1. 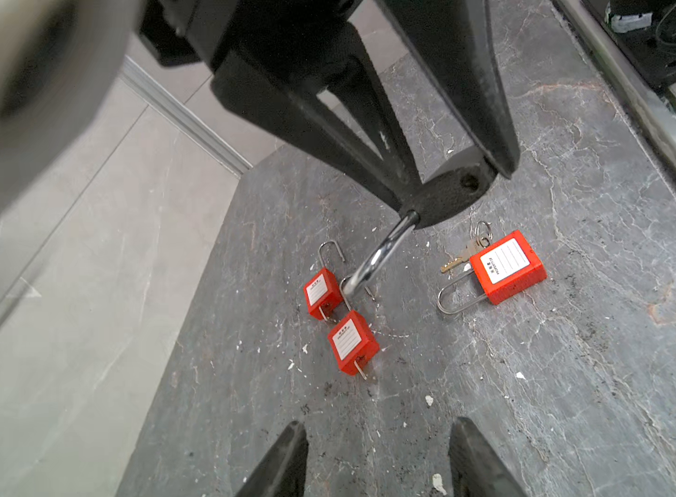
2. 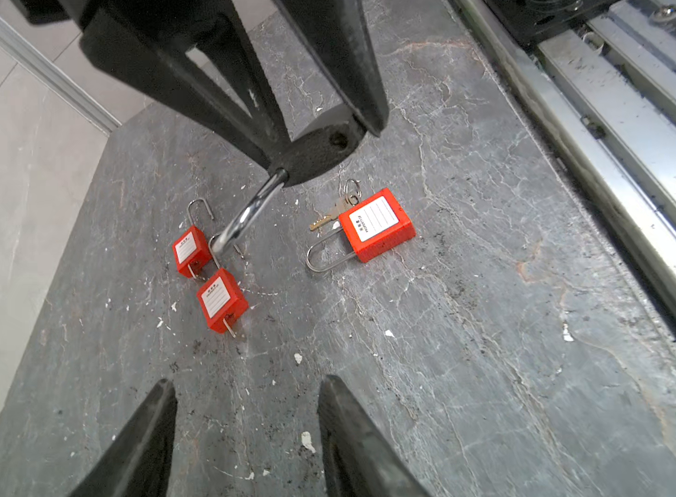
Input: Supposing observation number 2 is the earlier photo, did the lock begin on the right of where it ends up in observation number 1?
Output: no
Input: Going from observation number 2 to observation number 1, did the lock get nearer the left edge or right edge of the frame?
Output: right edge
